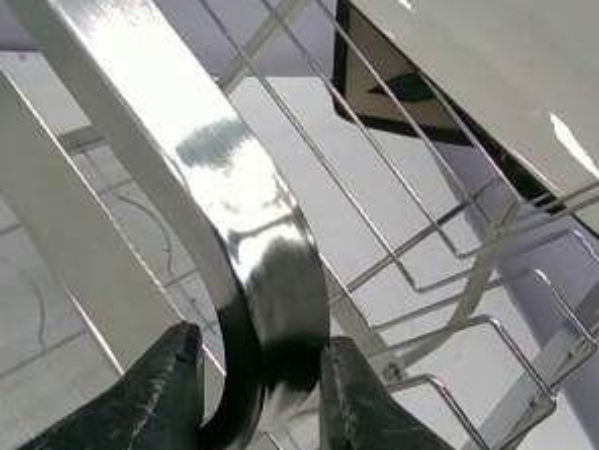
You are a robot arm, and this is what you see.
How far off is the spot at pixel 428,402 from whoever took this picture, in metres? Round it.
Answer:
0.73
Estimate depth: the spot at pixel 440,404. Give it in metres. Round it.
Answer:
0.73
Estimate the distance between the camera and the spot at pixel 298,402. Give it in metres. Round it.
Answer:
0.14
